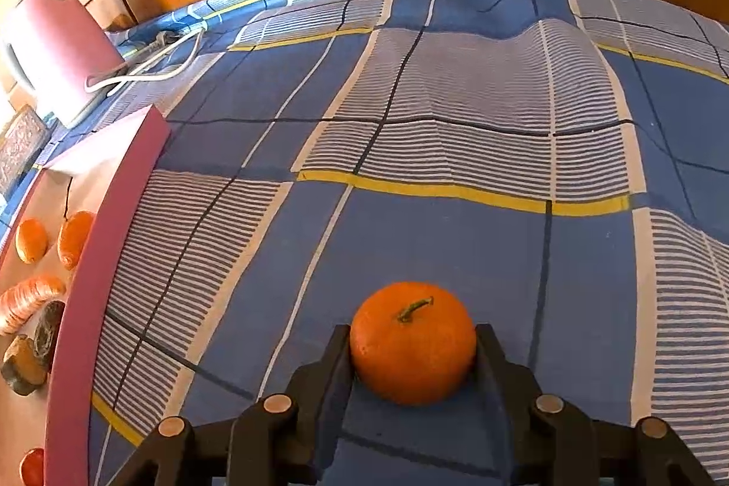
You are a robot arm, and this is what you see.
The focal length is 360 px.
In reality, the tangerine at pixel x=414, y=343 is 3.9 centimeters wide.
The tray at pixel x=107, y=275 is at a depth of 15.8 centimeters.
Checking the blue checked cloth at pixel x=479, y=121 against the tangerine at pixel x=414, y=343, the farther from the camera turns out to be the blue checked cloth.
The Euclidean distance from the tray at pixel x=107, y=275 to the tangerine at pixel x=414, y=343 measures 19.0 centimeters.
